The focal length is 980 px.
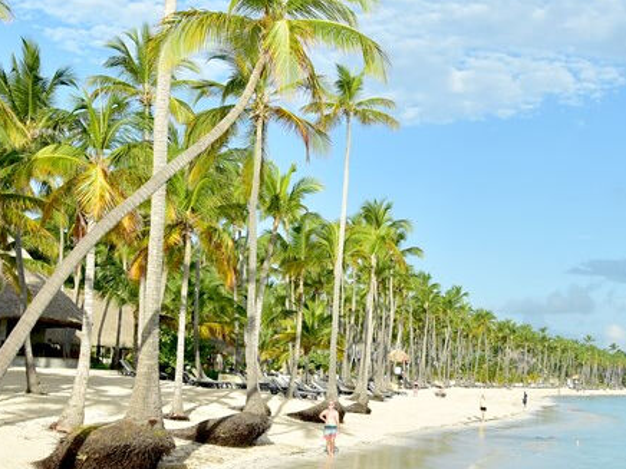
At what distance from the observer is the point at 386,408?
5436 centimetres

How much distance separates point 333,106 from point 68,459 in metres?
20.4

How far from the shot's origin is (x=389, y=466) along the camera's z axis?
28.3 metres

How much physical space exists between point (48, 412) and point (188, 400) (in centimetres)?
1163

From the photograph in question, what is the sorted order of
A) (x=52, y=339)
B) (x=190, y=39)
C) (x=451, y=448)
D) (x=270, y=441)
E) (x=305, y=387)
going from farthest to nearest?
(x=52, y=339) > (x=305, y=387) > (x=451, y=448) > (x=270, y=441) > (x=190, y=39)

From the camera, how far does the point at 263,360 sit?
67031mm

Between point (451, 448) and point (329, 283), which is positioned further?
point (329, 283)

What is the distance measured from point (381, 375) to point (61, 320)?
25.2m

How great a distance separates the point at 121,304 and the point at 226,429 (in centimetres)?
3233

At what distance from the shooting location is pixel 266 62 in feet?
67.1

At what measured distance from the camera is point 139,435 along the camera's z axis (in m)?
20.1

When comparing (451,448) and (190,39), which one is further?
(451,448)

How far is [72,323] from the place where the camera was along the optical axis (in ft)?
166

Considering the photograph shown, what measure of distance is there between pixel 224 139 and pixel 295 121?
5351mm

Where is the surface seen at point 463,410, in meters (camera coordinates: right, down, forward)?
(9.59, 11.25, 62.62)

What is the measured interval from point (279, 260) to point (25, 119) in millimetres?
27431

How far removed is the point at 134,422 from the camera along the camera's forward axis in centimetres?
2080

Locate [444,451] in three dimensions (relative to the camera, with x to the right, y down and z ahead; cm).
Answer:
(476, 779, 3552)

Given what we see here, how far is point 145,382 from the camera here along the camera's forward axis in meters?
21.1

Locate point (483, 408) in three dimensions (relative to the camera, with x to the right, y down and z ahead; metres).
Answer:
(8.84, 9.01, 50.81)

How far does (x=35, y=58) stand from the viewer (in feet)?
98.3

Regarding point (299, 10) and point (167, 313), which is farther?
point (167, 313)

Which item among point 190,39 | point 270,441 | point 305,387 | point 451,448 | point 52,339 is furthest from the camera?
point 52,339
